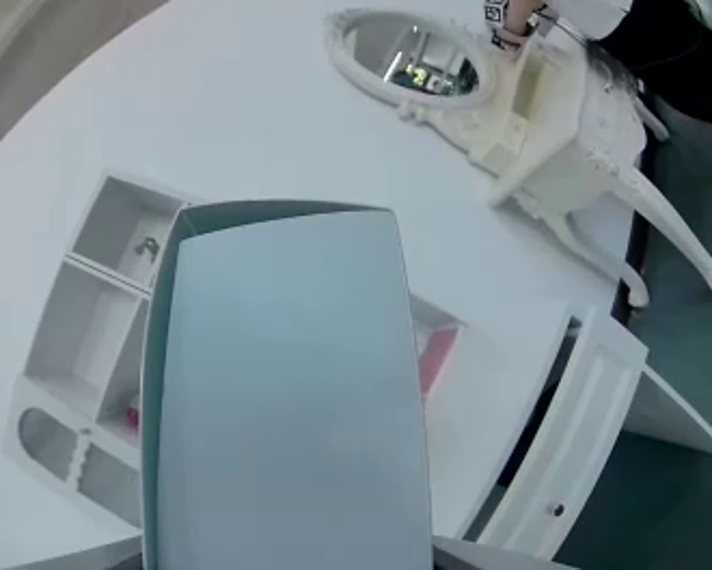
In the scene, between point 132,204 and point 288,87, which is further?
point 288,87

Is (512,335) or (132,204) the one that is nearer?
(512,335)

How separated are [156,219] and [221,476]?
1.26 m

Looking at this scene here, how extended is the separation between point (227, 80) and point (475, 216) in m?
1.11

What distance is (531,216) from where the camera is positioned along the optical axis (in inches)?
49.22

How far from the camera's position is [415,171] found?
1.23m

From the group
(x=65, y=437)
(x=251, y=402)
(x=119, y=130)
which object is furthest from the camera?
(x=119, y=130)

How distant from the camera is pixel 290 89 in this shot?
4.132 feet

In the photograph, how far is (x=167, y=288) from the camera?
8.8cm

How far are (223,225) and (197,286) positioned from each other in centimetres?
2.3

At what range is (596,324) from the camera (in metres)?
0.47

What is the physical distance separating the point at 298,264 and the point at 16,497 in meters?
1.77

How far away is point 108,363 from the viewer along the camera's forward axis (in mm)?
945

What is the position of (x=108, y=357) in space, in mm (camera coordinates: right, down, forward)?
(-882, 218, 951)

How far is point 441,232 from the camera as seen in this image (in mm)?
1184

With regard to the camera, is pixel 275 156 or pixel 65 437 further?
pixel 275 156

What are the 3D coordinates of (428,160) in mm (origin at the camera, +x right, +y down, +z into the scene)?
(271, -467, 1248)

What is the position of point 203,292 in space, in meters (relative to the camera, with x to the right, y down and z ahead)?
(-0.044, 0.001, 0.089)

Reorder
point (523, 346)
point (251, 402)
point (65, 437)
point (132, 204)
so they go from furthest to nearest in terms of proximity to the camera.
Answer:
point (132, 204) → point (65, 437) → point (523, 346) → point (251, 402)

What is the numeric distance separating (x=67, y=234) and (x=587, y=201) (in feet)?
6.04

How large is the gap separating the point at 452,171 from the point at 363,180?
13.32 inches

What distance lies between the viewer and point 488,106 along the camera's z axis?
127.3 centimetres

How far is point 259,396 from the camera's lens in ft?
0.25
